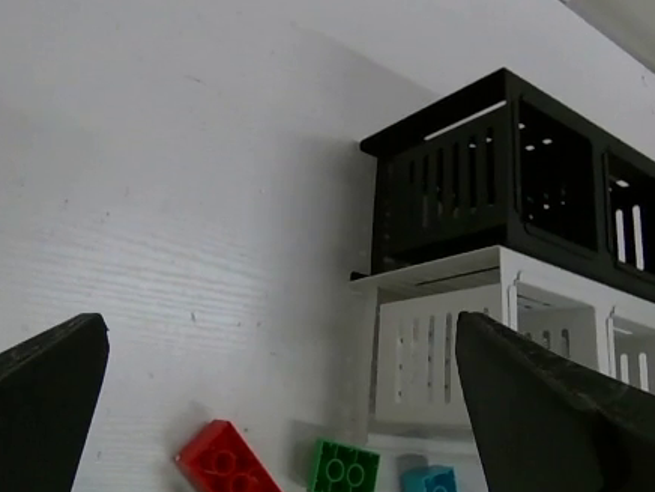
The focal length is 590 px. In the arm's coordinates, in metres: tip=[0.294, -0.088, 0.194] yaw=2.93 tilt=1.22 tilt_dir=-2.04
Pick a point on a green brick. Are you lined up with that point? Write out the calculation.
Green brick: pixel (344, 470)
Spot straight below the gripper: (85, 370)
Error right in the picture ≈ 0.154 m
Error up in the picture ≈ -0.056 m
Picture right, in the arm's axes = (cos(yaw), sin(yaw)) = (cos(2.93), sin(2.93)) = (-0.978, 0.210)
Picture up, in the arm's axes = (-sin(yaw), cos(yaw)) = (-0.210, -0.978)
Move = error right * picture right + error up * picture up = 0.154 * (-0.978, 0.210) + (-0.056) * (-0.210, -0.978) = (-0.139, 0.087) m
Goal = tip + move = (0.294, -0.088) + (-0.139, 0.087) = (0.155, -0.001) m
Length of the move = sqrt((-0.139)^2 + 0.087^2) = 0.164 m
Lined up (within 0.02 m)? 0.164 >= 0.02, so no
